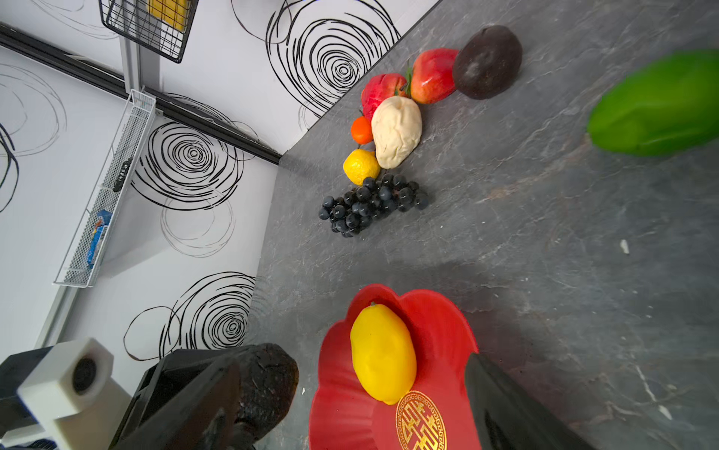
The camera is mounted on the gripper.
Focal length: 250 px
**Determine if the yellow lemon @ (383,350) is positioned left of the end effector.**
Nope

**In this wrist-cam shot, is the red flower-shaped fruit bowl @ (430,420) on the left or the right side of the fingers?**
right

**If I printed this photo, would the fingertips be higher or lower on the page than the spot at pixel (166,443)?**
Higher

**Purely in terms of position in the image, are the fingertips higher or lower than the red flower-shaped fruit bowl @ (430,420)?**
Higher

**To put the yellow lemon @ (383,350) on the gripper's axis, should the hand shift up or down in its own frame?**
down

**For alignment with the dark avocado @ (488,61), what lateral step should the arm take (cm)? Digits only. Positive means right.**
+13

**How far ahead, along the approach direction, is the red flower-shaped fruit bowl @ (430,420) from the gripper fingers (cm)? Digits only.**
7

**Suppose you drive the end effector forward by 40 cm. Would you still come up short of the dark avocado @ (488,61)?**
Nope

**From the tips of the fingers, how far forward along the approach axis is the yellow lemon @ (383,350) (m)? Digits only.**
0.10

